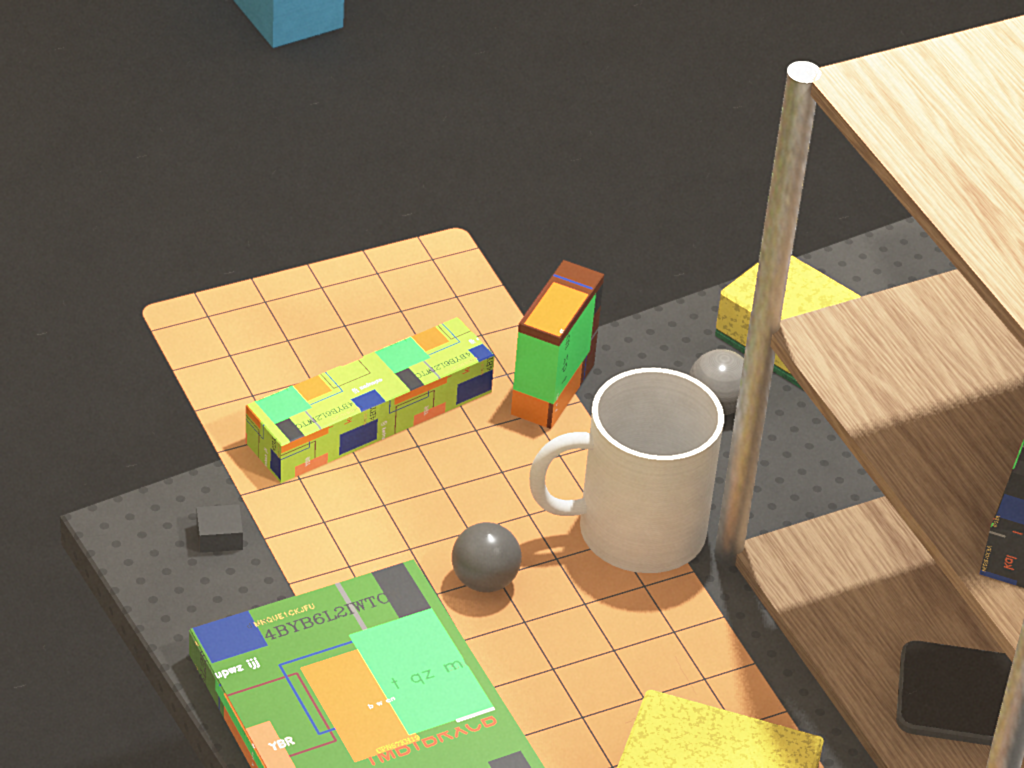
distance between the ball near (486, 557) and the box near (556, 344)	0.16 meters
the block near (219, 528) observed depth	1.96 meters
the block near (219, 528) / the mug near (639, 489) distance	0.26 meters
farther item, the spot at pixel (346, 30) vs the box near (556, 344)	The spot at pixel (346, 30)
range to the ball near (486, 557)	1.92 meters
